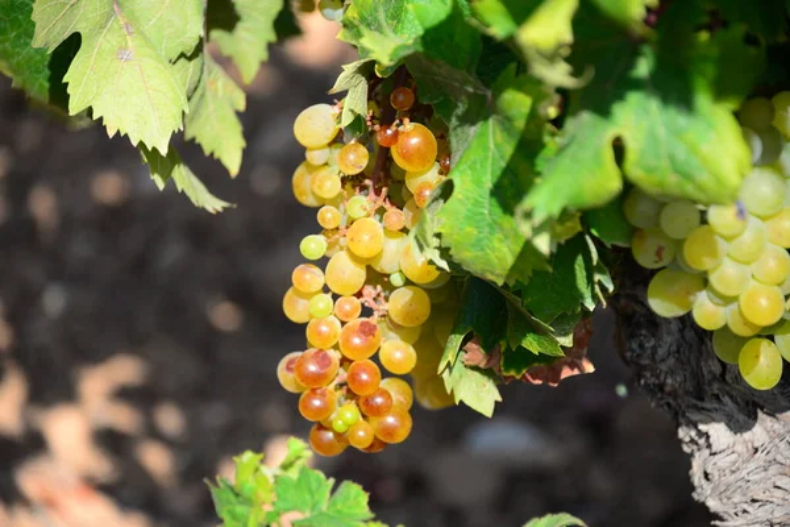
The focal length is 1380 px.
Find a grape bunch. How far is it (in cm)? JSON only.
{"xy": [369, 276], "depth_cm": 52.3}
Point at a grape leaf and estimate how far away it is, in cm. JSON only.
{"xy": [648, 120], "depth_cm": 39.1}
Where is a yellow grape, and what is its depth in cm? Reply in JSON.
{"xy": [673, 293], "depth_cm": 47.1}
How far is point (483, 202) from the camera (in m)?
0.440
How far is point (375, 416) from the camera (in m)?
0.526
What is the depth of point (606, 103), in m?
0.395
